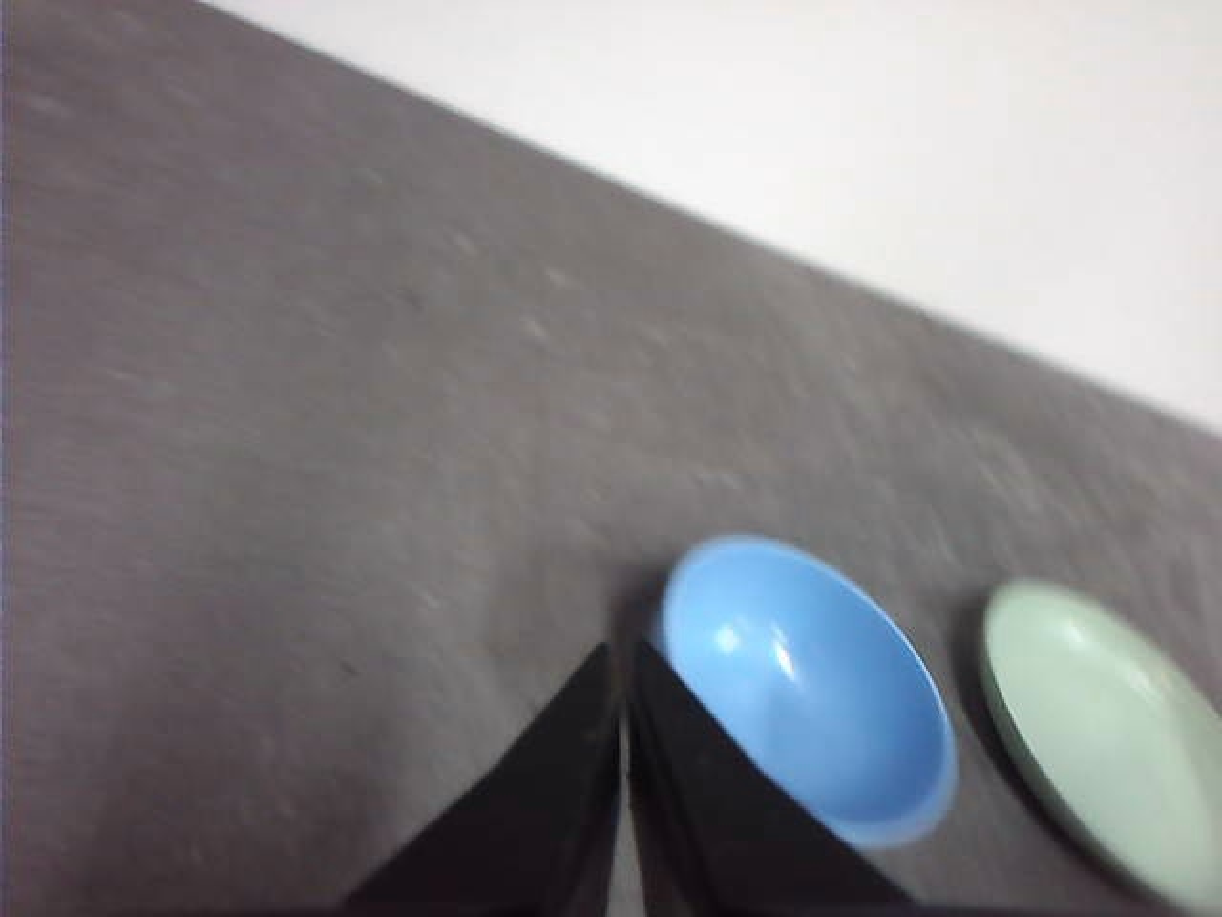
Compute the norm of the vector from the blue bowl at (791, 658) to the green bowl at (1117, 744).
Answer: I'd say 0.248 meters.
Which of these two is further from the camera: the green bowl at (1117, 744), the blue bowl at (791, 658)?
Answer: It would be the green bowl.
